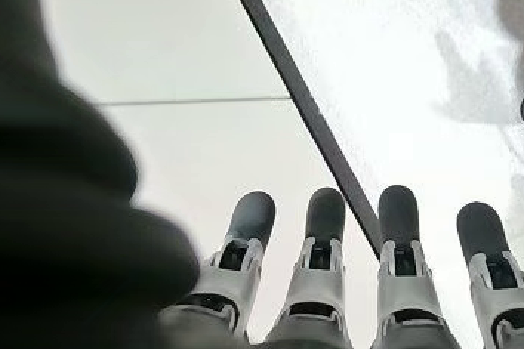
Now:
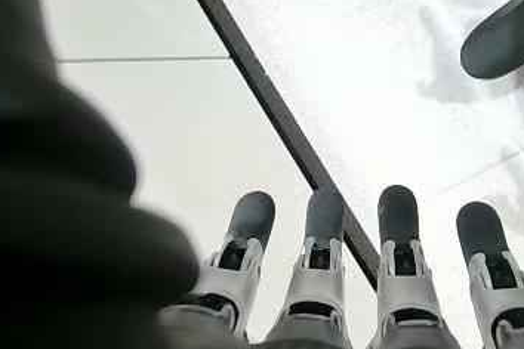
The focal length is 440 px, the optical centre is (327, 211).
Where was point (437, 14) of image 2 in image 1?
[498, 67]
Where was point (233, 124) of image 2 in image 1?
[290, 166]
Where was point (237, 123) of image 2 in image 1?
[294, 165]
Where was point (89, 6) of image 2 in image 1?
[166, 49]
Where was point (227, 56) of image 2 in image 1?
[286, 98]
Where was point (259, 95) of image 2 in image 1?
[315, 136]
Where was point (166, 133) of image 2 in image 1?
[230, 175]
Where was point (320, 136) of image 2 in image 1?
[370, 179]
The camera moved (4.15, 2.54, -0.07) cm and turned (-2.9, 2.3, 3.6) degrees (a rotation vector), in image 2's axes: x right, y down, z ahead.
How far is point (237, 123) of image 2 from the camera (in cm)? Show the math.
In image 1: (294, 165)
Lens distortion: small
With the camera's turn undone = (294, 165) rotated by (2.9, -2.3, -3.6) degrees = (272, 145)
Parallax in x = 272 - 237 = 35 px
Pixels from centre = 272 - 327 = -55 px
Depth = (focal length × move right - pixels from centre × move ahead) / parallax = (440 × 4.15 - (-55) × (-0.07)) / 35 = (1826 - 3.85) / 35 = 1822.15 / 35 = 52.1 cm
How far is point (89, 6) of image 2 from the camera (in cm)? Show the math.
In image 1: (166, 49)
Lens distortion: small
With the camera's turn undone = (166, 49) rotated by (2.9, -2.3, -3.6) degrees = (131, 32)
Parallax in x = 131 - 89 = 42 px
Pixels from centre = 131 - 327 = -196 px
Depth = (focal length × move right - pixels from centre × move ahead) / parallax = (440 × 4.15 - (-196) × (-0.07)) / 42 = (1826 - 13.72) / 42 = 1812.28 / 42 = 43.1 cm
